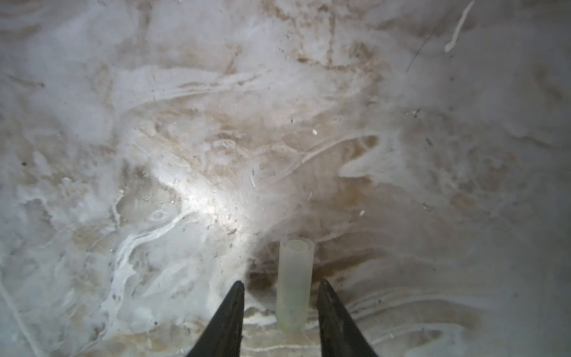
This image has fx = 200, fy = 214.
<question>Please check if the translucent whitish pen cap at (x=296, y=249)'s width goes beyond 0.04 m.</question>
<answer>No</answer>
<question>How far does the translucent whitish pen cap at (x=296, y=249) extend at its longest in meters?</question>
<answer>~0.047 m</answer>
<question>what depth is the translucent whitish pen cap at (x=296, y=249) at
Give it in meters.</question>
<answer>~0.096 m</answer>
